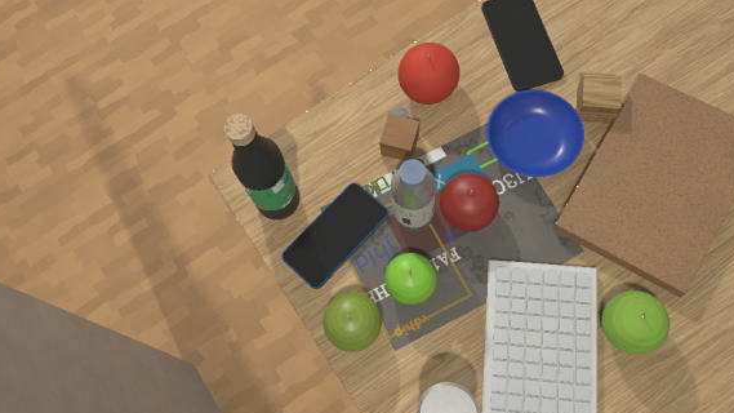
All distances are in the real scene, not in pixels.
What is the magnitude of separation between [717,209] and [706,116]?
12.4 cm

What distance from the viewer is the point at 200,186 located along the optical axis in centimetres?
191.6

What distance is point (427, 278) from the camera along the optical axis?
35.28 inches

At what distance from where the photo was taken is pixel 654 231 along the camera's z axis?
924 mm

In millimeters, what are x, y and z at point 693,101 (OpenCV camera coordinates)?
(417, -135, 975)

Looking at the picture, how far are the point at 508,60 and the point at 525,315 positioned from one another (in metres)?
0.35

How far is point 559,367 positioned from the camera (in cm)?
88.8

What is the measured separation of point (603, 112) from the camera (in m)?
0.97

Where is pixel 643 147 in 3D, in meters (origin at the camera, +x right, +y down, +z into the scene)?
(0.348, -0.074, 0.960)

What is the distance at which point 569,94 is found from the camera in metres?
1.02

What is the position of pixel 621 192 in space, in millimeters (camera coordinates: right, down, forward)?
(315, -17, 943)

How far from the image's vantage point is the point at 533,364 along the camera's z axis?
2.921ft

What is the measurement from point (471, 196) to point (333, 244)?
0.615ft

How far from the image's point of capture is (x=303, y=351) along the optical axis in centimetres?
176.3

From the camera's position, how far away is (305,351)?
69.40 inches
